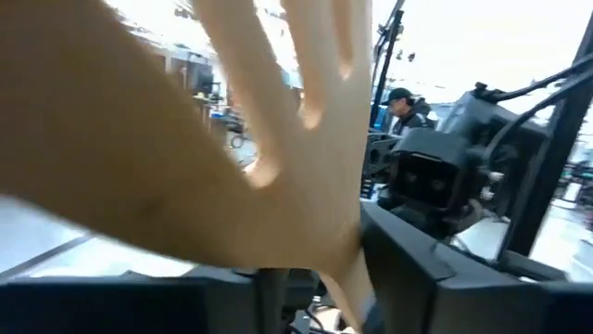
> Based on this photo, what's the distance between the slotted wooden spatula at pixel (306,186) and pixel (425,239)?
3.3 cm
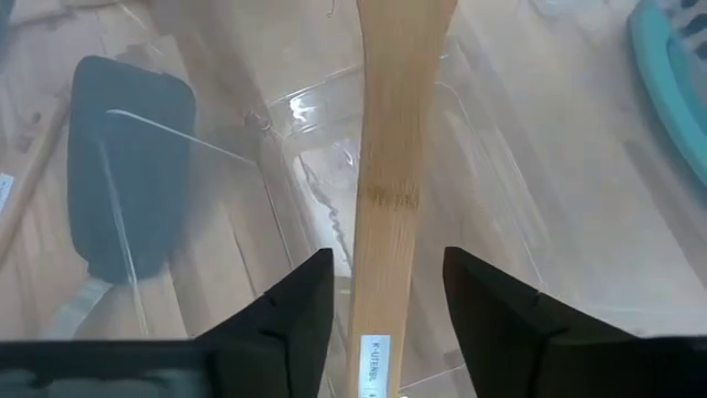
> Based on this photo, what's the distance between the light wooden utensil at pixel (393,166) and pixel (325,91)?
12.1 cm
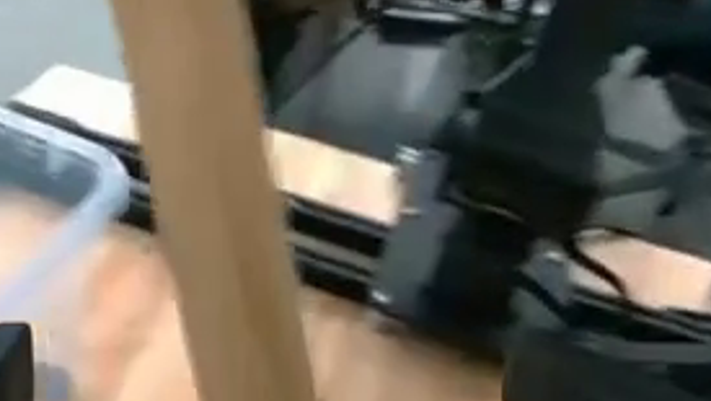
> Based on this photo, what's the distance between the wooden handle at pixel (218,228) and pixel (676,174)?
225.4 cm
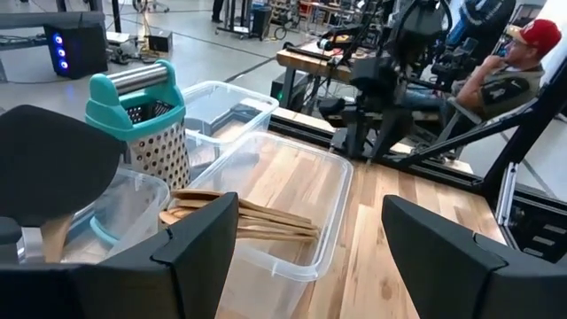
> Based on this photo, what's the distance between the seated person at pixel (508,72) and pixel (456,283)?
227.4 cm
